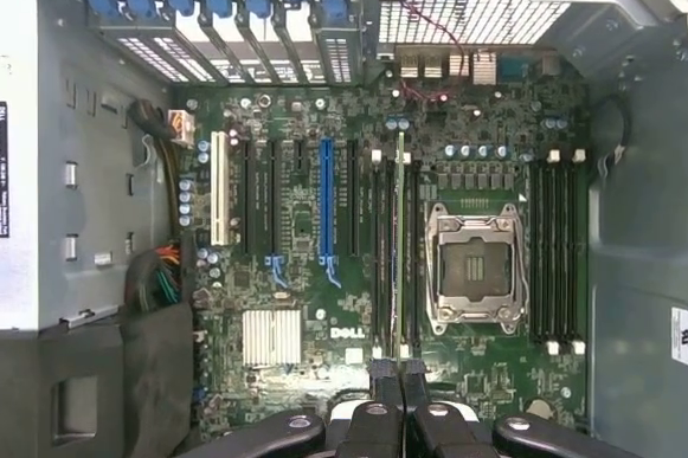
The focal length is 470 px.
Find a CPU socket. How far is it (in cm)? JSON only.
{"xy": [475, 252], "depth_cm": 36.8}
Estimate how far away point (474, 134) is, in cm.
37.1
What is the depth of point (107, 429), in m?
0.242
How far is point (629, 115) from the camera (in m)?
0.317
